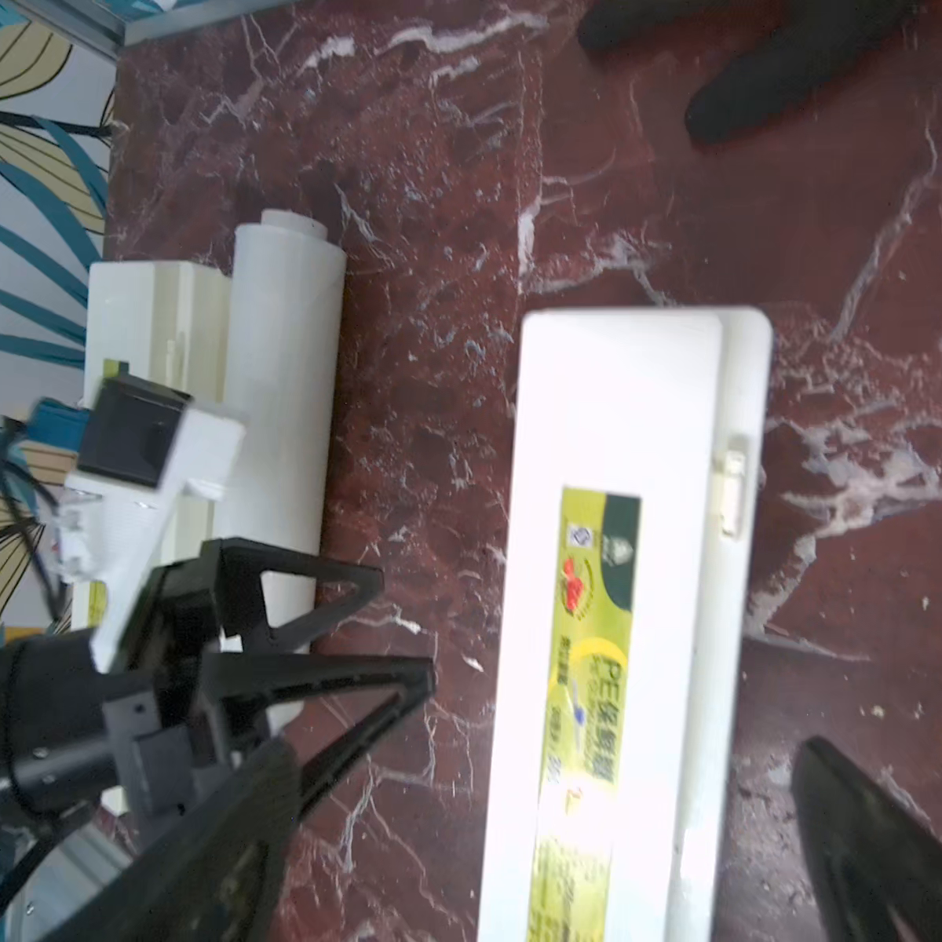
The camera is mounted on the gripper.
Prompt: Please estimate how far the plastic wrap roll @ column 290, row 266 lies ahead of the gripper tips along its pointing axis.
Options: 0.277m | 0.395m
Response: 0.277m

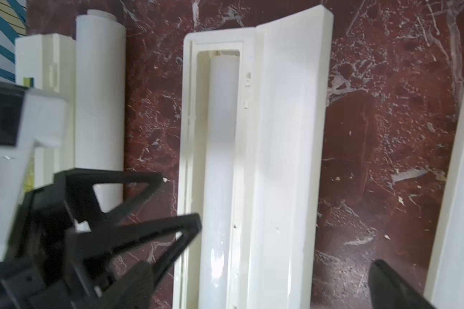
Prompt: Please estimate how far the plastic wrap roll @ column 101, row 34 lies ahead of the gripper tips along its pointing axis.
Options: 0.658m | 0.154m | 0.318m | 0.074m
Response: 0.318m

